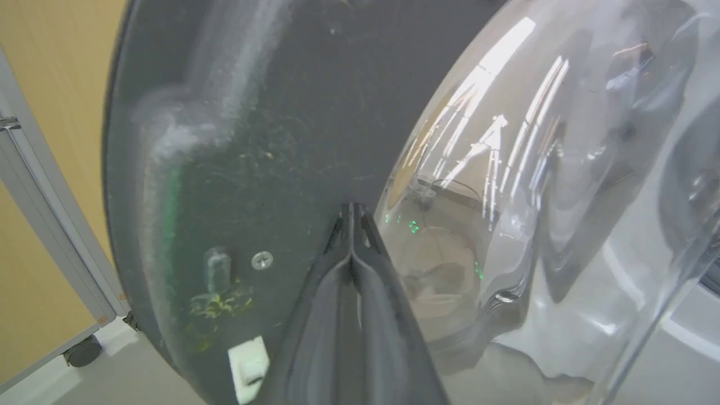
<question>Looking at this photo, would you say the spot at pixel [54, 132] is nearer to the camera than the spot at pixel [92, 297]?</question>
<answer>yes</answer>
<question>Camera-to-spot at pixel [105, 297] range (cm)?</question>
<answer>About 63.7 cm.</answer>
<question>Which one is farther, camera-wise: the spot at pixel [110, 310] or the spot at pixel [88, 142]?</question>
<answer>The farther one is the spot at pixel [110, 310].</answer>
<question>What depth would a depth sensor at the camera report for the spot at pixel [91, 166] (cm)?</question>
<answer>Approximately 54.4 cm.</answer>
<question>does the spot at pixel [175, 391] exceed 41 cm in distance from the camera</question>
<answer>yes</answer>
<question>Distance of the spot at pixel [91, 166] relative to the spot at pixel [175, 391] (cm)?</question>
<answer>I'd say 49.7 cm.</answer>
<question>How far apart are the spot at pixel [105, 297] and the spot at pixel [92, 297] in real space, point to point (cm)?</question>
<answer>Looks like 2.7 cm.</answer>
